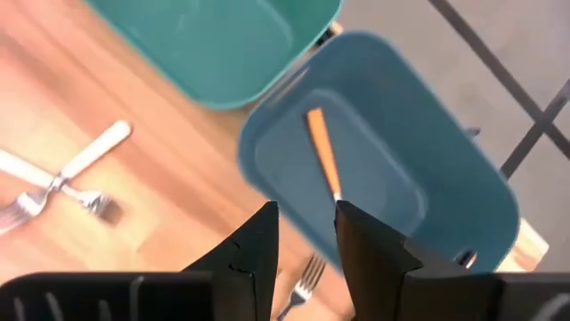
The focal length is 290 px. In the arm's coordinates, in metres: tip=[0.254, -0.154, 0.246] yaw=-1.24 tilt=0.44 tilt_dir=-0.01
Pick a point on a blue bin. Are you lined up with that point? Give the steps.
Blue bin: at (427, 178)
Where the gripper would land: (261, 189)
Error right in the picture ≈ 0.216 m
Error up in the picture ≈ 0.013 m
Picture right, in the arm's axes = (cos(yaw), sin(yaw)) = (cos(-1.24), sin(-1.24)) = (0.325, -0.946)
Picture up, in the arm's axes = (-sin(yaw), cos(yaw)) = (0.946, 0.325)
Move = error right × picture right + error up × picture up = 0.216 × (0.325, -0.946) + 0.013 × (0.946, 0.325) = (0.082, -0.200) m
Goal = tip + move = (0.254, -0.154) + (0.082, -0.200) = (0.336, -0.354) m
Distance to move = √(0.082² + (-0.200)²) = 0.216 m
Lined up (within 0.02 m)? 0.216 ≥ 0.02, so no
